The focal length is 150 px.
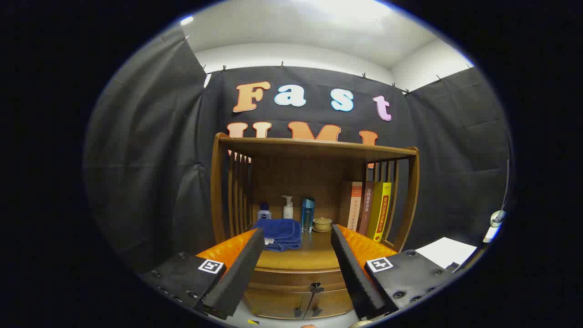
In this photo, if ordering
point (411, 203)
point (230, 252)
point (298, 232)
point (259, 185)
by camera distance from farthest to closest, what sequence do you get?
1. point (259, 185)
2. point (298, 232)
3. point (411, 203)
4. point (230, 252)

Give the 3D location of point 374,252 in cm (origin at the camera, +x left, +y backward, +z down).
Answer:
(-5.7, -8.0, 6.8)

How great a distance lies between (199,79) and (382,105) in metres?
1.61

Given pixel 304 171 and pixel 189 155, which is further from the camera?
pixel 189 155

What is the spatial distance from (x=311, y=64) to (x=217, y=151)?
1.33 meters

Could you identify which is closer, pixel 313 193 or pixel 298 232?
pixel 298 232

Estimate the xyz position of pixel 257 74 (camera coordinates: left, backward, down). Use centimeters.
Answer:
(32.4, -97.5, -93.1)

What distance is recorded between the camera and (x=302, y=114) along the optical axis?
0.95 metres

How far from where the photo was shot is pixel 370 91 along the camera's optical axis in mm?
1008

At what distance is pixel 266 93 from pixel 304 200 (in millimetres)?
914

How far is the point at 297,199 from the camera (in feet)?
2.26

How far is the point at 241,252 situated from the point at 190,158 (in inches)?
41.18

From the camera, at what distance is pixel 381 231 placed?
0.45 meters

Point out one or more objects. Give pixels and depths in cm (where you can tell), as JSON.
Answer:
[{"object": "countertop", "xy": [314, 255], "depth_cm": 41.7}, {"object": "white pump bottle", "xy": [288, 207], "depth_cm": 64.9}, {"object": "small dark-capped bottle", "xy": [264, 212], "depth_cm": 63.8}, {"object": "small dark knob", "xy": [316, 288]}, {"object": "small lidded bowl", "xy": [322, 223], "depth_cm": 59.7}, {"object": "wooden cabinet", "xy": [314, 191], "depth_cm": 69.4}]

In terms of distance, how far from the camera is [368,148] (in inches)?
13.64

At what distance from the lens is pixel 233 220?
0.45 meters

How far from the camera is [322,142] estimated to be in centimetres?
34.2

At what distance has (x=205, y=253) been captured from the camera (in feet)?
0.26
